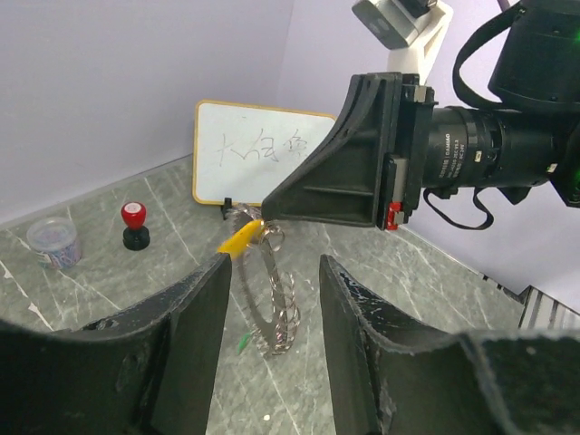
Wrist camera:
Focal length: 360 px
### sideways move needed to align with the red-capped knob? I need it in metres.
Probably 0.238 meters to the left.

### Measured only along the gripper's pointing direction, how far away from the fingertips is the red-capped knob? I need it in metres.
Approximately 0.265 meters.

